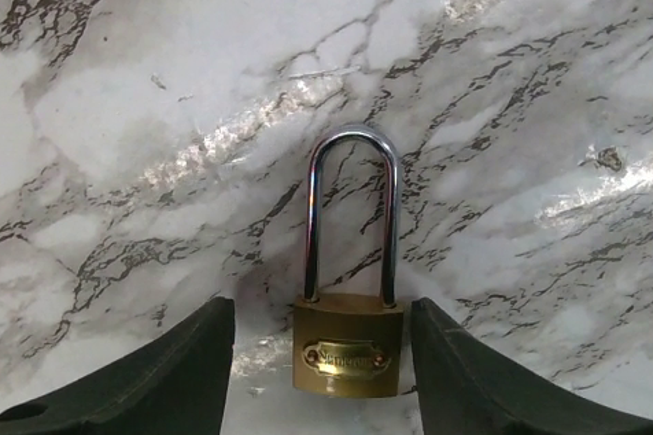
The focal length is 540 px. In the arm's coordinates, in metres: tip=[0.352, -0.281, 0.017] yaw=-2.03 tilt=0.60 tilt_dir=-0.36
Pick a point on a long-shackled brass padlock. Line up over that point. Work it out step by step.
Long-shackled brass padlock: pixel (346, 356)
Where the gripper would land: (322, 307)
Error right in the image ≈ 0.007 m
Error up in the image ≈ -0.013 m
Image right, in the arm's axes = (cos(yaw), sin(yaw)) = (cos(-2.03), sin(-2.03)) = (-0.443, -0.896)
Image up, in the arm's axes = (-sin(yaw), cos(yaw)) = (0.896, -0.443)
Move = error right × image right + error up × image up = 0.007 × (-0.443, -0.896) + (-0.013) × (0.896, -0.443) = (-0.015, -0.001) m
New position = tip + move = (0.352, -0.281) + (-0.015, -0.001) = (0.337, -0.282) m
Length of the move = √((-0.015)² + (-0.001)²) = 0.015 m
Already lined up (within 0.02 m)? 0.015 < 0.02, so yes
